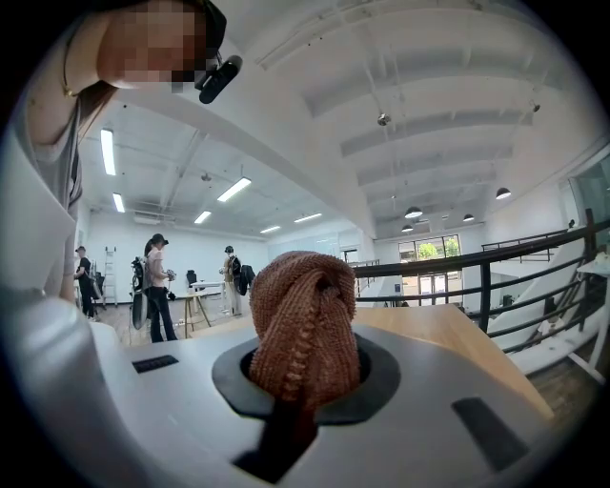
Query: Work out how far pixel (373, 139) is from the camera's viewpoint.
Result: approximately 2.83 metres
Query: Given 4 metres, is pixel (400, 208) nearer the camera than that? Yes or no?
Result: no
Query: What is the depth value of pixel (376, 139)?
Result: approximately 2.79 metres
